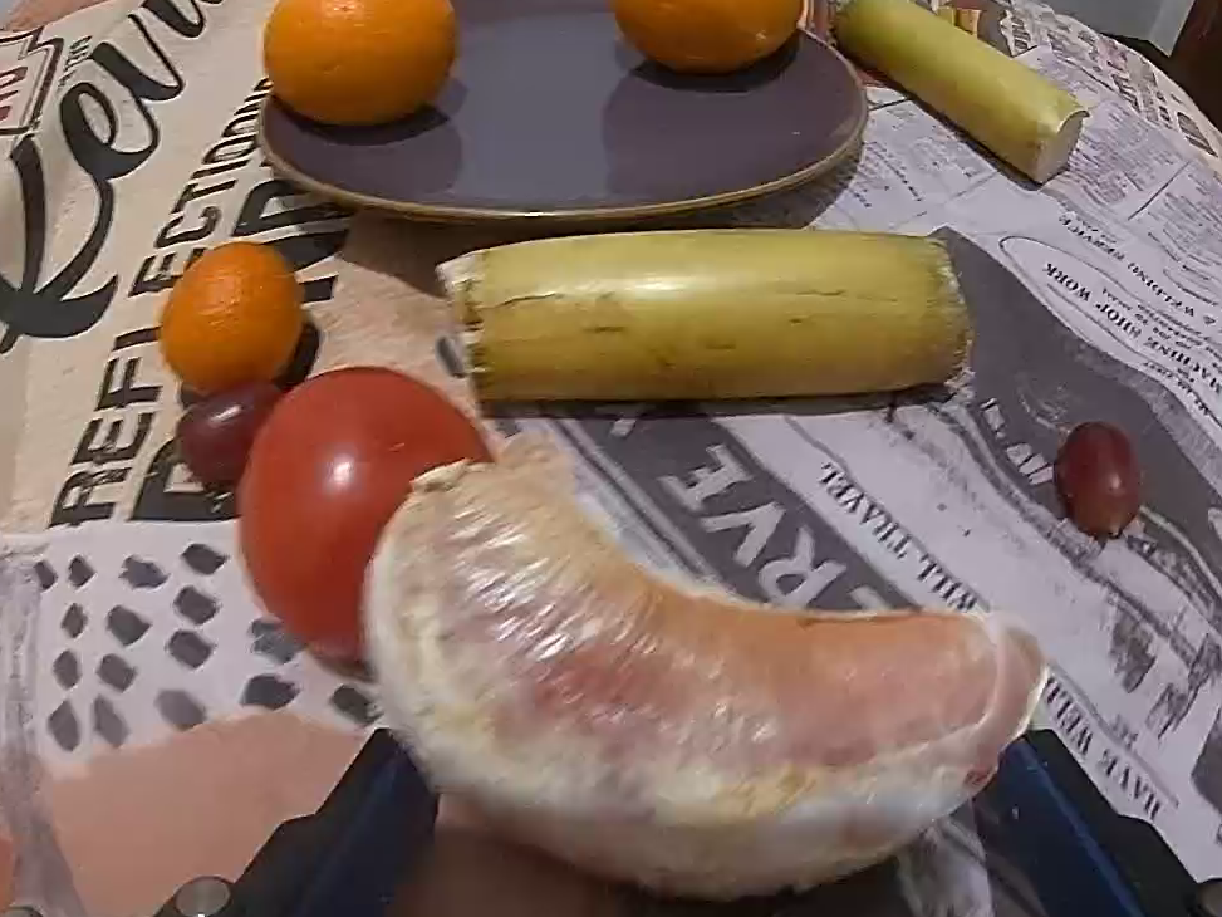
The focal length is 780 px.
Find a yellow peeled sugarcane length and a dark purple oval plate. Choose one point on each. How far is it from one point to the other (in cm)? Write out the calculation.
Yellow peeled sugarcane length: at (702, 315), depth ~ 14.6 cm
Dark purple oval plate: at (565, 135), depth ~ 21.2 cm
Difference in the image plane ~ 9.0 cm
Depth difference = 21.2 - 14.6 = 6.6 cm
Distance = sqrt(difference in the image plane**2 + depth difference**2) = sqrt(9.0**2 + 6.6**2) = 11.2 cm
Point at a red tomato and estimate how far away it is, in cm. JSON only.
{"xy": [338, 499], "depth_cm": 10.4}
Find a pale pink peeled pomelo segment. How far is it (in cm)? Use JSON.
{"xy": [702, 700], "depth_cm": 8.9}
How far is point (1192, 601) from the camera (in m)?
0.152
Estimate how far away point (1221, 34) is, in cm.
141.1
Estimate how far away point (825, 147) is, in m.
0.196
